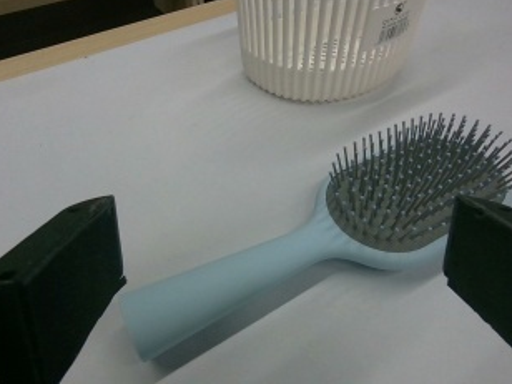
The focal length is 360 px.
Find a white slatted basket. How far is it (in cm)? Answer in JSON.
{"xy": [326, 42], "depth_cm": 24.1}
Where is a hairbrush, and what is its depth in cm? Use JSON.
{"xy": [334, 241], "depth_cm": 18.9}
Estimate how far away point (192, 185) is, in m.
0.241
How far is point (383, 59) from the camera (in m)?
0.261
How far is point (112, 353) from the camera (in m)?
0.168
